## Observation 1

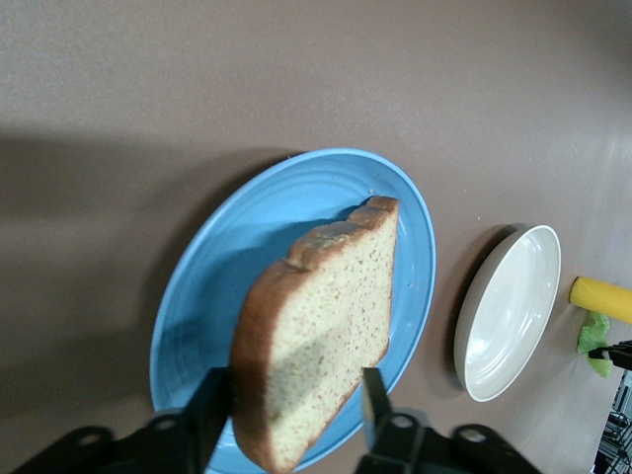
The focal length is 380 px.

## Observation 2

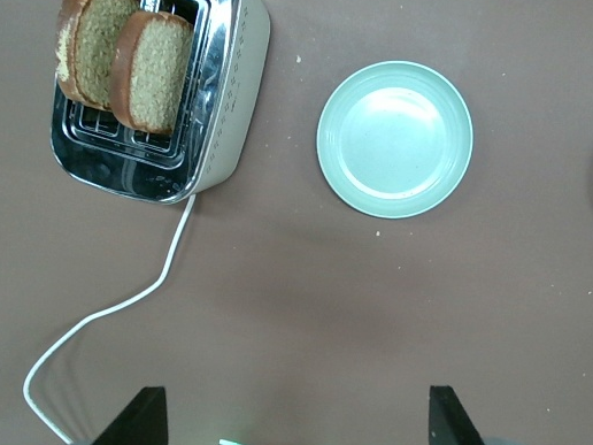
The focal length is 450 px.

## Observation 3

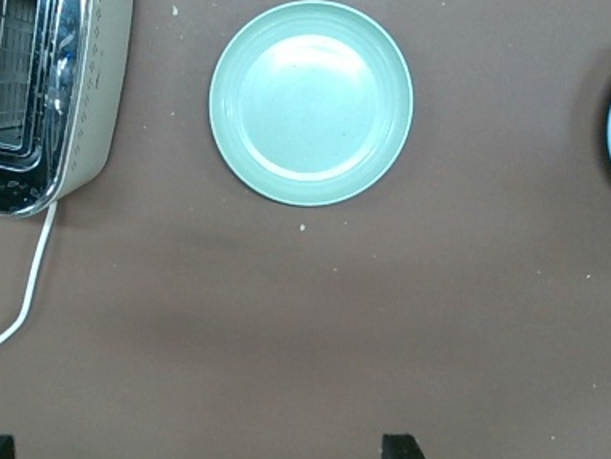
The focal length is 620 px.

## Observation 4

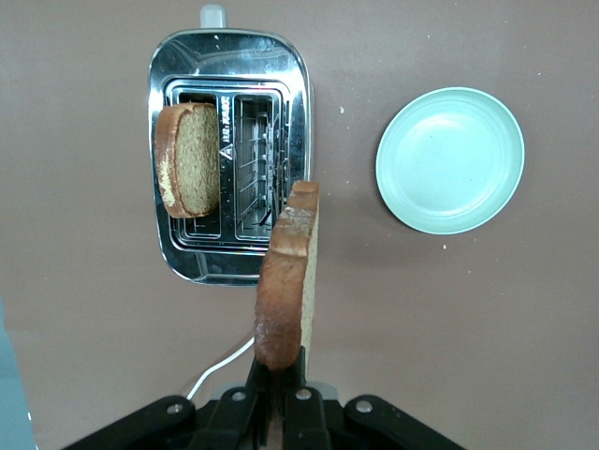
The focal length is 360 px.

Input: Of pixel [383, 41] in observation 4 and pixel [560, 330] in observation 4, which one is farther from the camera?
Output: pixel [560, 330] in observation 4
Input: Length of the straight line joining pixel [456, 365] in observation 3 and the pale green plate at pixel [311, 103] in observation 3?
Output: approximately 32.9 cm
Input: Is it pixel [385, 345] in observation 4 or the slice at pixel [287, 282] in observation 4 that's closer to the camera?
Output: the slice at pixel [287, 282] in observation 4
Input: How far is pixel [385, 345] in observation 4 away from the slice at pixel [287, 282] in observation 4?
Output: approximately 50.9 cm
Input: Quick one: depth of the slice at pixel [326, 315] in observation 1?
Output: approximately 17.6 cm
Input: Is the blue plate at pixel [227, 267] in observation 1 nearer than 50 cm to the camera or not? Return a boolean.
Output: true
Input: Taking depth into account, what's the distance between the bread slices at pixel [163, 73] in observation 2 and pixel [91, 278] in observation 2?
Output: approximately 38.3 cm
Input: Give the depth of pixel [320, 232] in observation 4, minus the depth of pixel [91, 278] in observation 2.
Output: -12.3 cm
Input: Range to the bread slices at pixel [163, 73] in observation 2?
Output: approximately 41.2 cm
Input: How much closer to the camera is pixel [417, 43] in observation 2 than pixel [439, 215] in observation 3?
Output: 11.1 cm
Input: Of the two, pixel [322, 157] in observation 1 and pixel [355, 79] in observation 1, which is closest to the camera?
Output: pixel [322, 157] in observation 1
